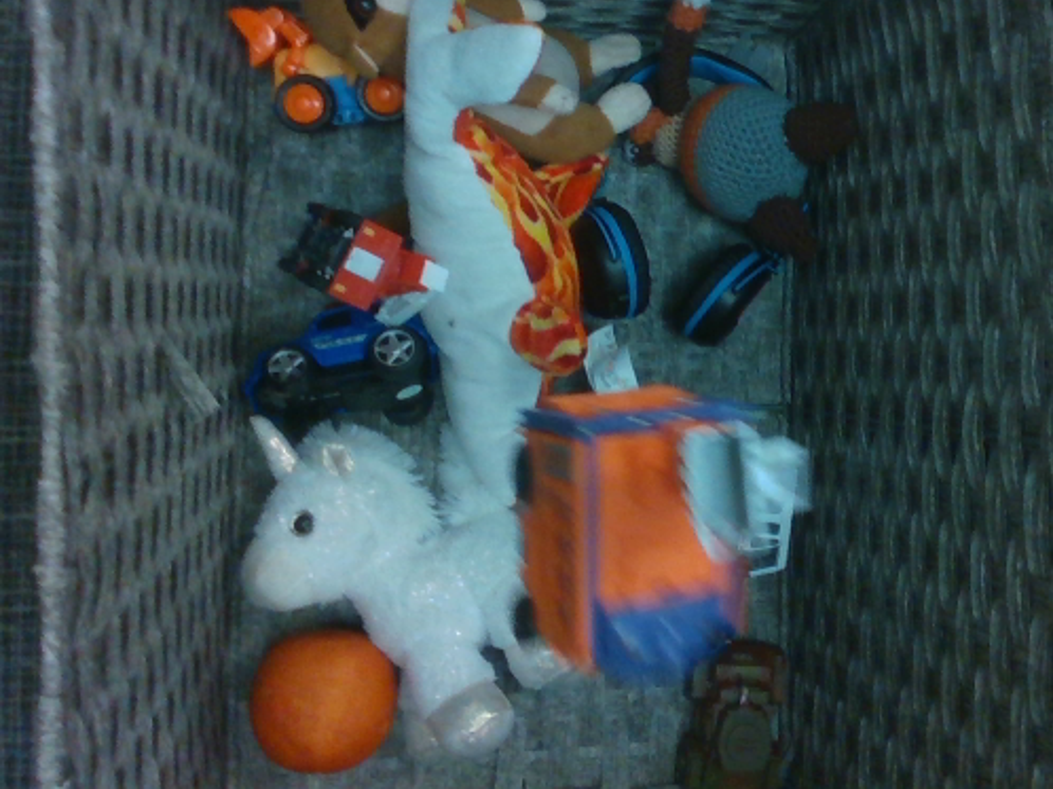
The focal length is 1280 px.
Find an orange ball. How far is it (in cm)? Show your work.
Location: (322, 701)
Edge pixels: (250, 700), (396, 700)
Apparent size = 396 − 250 = 146 px
True size ≈ 7.6 cm
Distance = focal length × true size / apparent size = 1280 × 7.6 / 146 = 66.6 cm
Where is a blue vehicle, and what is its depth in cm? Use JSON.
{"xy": [349, 367], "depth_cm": 69.2}
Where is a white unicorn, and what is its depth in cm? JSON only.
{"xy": [373, 557], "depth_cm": 69.5}
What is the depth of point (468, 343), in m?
0.682
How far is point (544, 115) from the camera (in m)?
0.680
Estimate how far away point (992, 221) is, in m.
0.557
